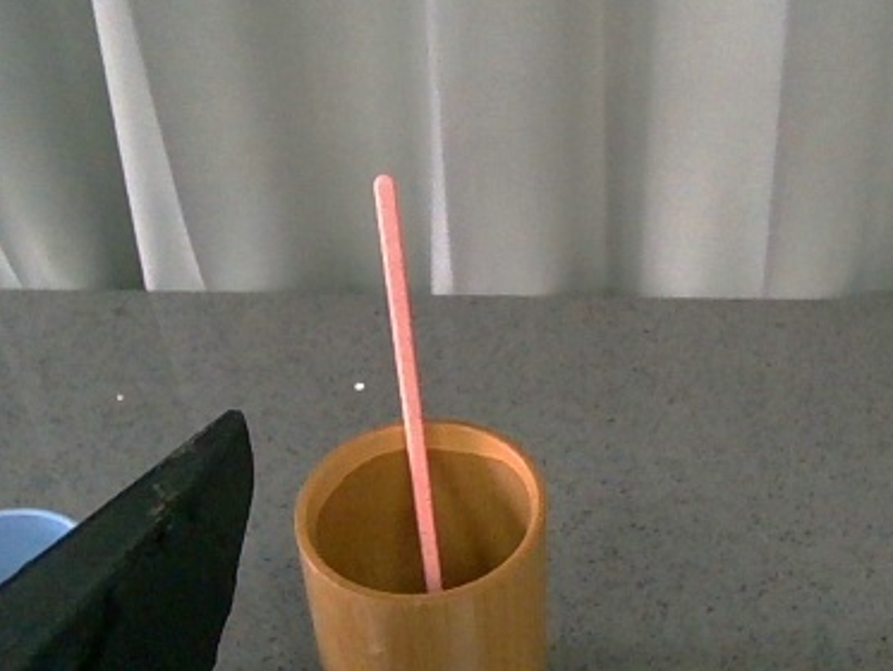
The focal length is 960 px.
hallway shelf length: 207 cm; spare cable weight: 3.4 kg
- fingertips—the chopstick at (408, 370) distance in centimetres? A rough figure will do. Answer in JSON.
- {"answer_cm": 24}
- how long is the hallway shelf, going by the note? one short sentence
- the hallway shelf is 207 cm long.
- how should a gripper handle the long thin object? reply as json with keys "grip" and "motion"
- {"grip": "pinch gently near the upper end", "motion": "lift straight up along its length so it clears the rim"}
- distance from fingertips to the holder at (422, 631) in centimetres? A rough figure will do. Answer in JSON.
- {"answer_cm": 21}
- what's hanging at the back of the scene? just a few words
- a pale grey curtain
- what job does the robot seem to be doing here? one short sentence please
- it seems to be putting a pink stick into a brown cup or taking it out.
